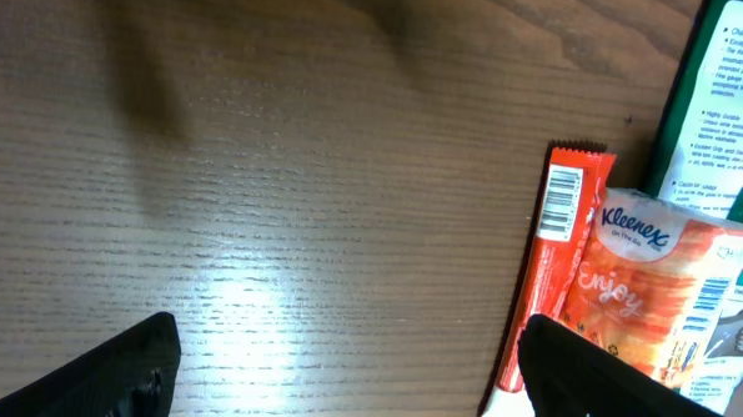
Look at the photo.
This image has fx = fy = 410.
delta to the packet at pixel (581, 167) (gripper frame): 102 millimetres to the right, 5 millimetres up, 92 millimetres forward
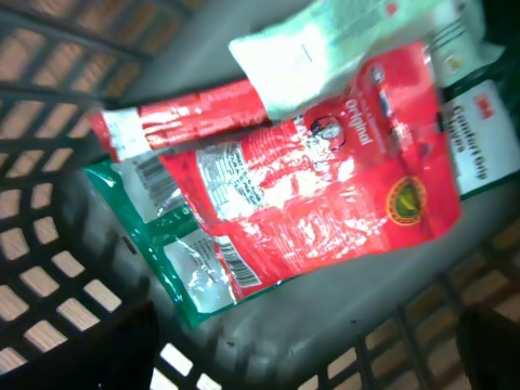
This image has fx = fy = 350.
delta to the pale green packet at pixel (300, 59) (gripper frame): 2 millimetres to the left, 55 millimetres up, 136 millimetres forward
